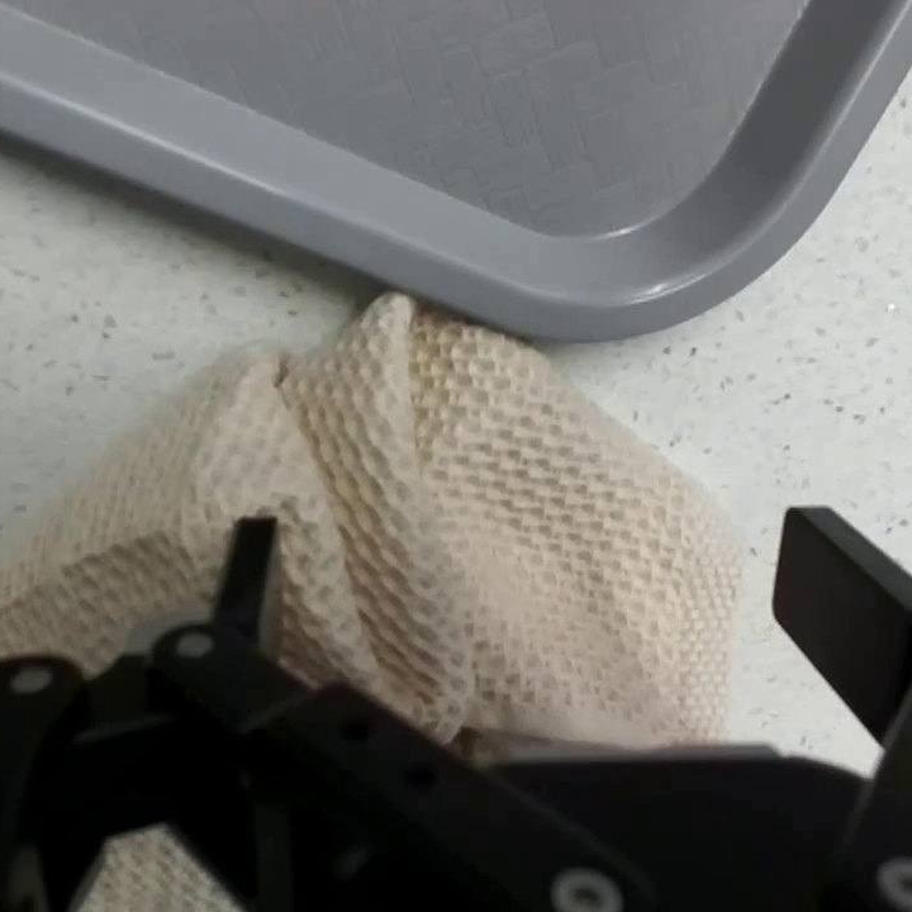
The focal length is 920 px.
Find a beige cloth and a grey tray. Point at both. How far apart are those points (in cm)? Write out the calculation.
Beige cloth: at (507, 552), depth ≈ 21.6 cm
Grey tray: at (564, 160), depth ≈ 20.8 cm
Gap across the image ≈ 9.0 cm
Depth gap = 21.6 - 20.8 = 0.8 cm
Total distance = √(gap across the image² + depth gap²) = √(9.0² + 0.8²) = 9.0 cm
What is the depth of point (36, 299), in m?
0.210
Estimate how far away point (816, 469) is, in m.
0.254
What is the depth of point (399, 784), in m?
0.081
